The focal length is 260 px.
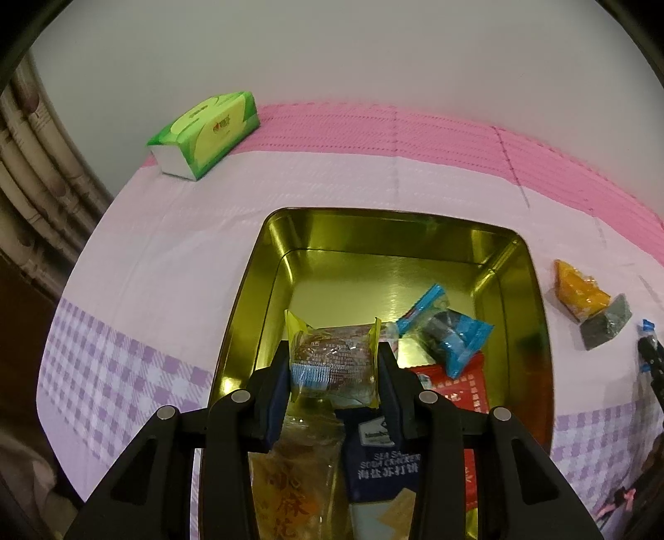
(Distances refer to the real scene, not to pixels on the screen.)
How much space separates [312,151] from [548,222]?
27.5cm

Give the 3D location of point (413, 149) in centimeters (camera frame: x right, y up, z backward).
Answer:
(9.3, 15.1, -25.5)

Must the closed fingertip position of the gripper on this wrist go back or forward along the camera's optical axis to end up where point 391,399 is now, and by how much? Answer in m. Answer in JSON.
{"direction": "back", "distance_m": 0.050}

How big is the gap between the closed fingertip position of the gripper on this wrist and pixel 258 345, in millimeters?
54

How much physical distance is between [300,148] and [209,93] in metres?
0.260

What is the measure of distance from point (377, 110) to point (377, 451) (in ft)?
1.273

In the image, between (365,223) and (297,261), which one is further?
(297,261)

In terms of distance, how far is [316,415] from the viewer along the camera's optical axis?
0.120 m

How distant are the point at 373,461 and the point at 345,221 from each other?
14.0 centimetres

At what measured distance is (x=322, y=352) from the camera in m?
0.121

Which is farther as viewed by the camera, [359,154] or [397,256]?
[359,154]

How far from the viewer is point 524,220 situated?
19.8 centimetres

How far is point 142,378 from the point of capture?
0.498 feet

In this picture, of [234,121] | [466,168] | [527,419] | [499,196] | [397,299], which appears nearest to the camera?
[527,419]

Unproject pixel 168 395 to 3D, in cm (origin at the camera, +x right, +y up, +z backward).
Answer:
(-12.1, -8.4, -14.6)

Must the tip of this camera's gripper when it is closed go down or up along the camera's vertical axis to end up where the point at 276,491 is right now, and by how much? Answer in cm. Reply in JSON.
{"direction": "down", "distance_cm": 6.2}

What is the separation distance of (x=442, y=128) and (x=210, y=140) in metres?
0.299

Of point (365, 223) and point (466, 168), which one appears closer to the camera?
point (365, 223)

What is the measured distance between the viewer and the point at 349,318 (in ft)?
0.551

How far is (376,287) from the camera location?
0.581 feet

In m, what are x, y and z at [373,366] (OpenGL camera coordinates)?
(0.018, -0.039, -0.112)

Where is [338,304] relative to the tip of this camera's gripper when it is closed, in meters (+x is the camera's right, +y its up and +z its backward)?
(0.004, 0.019, -0.043)

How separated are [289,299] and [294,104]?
0.336m

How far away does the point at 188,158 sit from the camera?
0.770 feet

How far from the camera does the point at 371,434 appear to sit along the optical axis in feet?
0.372

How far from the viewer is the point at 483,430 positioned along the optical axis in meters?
0.061

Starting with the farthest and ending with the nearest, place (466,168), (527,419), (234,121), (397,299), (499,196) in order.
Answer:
1. (234,121)
2. (466,168)
3. (499,196)
4. (397,299)
5. (527,419)
